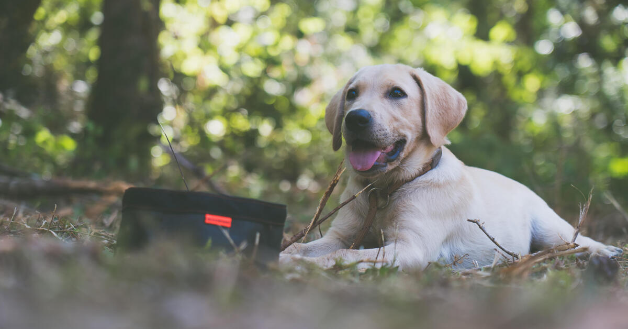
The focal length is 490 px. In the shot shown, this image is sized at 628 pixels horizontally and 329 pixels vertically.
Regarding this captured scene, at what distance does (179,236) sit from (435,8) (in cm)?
1183

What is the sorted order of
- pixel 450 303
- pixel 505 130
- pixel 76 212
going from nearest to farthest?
pixel 450 303 < pixel 76 212 < pixel 505 130

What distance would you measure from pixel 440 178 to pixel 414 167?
0.67ft

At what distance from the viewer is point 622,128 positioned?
364 inches

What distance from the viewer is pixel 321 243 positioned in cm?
351

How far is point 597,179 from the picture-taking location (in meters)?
8.16

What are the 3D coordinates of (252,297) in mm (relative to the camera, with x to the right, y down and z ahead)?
(-186, 402, 1477)

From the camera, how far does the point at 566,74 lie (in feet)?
33.1

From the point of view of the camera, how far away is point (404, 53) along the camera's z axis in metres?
13.8

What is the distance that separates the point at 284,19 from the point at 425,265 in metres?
7.87

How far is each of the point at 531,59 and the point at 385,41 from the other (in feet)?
17.0

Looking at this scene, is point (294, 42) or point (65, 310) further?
point (294, 42)

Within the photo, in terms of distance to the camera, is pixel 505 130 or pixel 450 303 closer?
pixel 450 303

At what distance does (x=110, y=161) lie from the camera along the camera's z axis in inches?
263

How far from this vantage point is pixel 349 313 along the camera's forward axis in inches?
54.0

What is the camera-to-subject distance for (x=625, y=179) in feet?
26.9

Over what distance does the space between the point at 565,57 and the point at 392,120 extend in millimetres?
7459

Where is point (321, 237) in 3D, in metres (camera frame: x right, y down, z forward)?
(0.06, 0.58, 3.91)

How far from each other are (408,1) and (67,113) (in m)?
8.65

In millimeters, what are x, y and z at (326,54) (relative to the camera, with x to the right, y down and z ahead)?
(269, -2401, 10703)

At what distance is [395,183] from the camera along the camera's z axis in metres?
3.58

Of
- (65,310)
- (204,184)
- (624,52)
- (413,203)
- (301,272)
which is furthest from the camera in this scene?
(624,52)

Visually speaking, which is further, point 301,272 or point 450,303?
point 301,272
